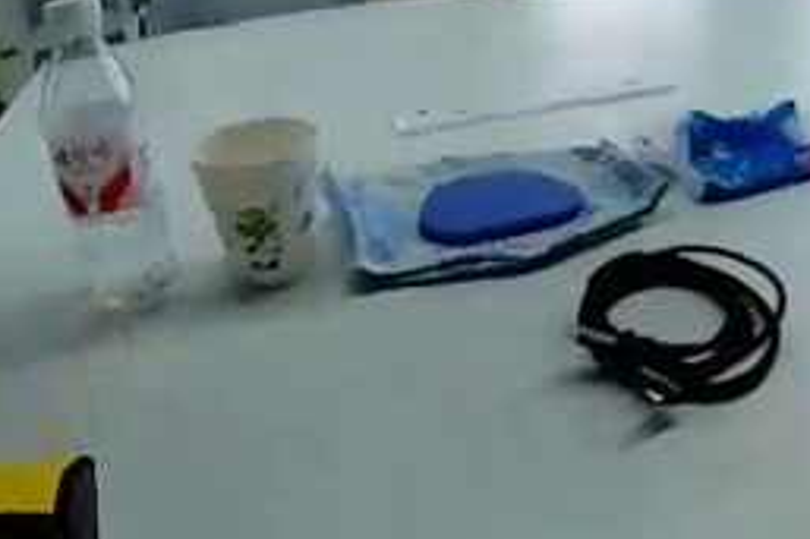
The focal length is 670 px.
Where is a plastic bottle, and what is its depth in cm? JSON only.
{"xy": [92, 127], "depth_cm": 30.8}
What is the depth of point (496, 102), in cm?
63.7
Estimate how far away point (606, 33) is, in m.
0.878
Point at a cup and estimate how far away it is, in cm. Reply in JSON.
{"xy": [253, 168], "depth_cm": 33.4}
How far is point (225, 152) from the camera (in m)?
0.379
